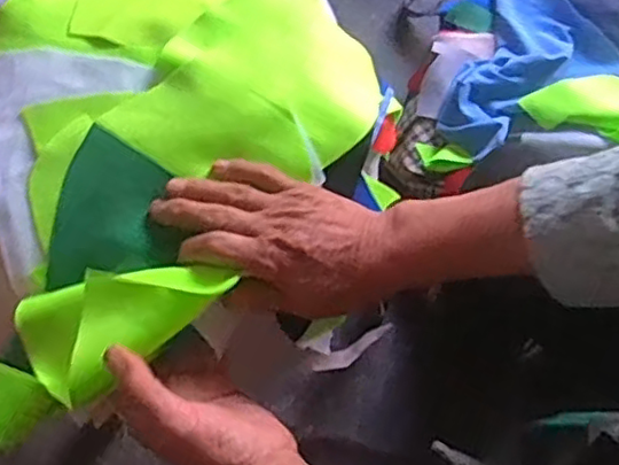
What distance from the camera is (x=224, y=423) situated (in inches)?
16.15

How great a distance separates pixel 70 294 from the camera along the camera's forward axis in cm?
44.2

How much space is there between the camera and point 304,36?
0.532 metres

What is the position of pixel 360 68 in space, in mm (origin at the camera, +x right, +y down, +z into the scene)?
(40, -130, 551)

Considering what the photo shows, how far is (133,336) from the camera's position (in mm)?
412

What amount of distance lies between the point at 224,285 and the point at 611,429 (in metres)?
0.261

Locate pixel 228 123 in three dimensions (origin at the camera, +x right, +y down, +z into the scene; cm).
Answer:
(-5.7, -7.7, 48.8)

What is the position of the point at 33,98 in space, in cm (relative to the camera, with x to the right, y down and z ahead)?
(-19.7, -9.6, 48.7)

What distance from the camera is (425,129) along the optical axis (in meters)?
0.942

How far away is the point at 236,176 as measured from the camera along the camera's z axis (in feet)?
1.567

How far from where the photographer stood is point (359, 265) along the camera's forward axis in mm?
453

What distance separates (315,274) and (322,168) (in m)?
0.090

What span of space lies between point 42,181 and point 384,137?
257 mm

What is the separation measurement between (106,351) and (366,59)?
0.989ft

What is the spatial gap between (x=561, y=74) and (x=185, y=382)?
27.27 inches

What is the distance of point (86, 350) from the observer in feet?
1.353

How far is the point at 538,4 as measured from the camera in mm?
998

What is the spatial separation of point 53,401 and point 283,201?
0.186 m

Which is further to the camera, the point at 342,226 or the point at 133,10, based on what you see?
the point at 133,10
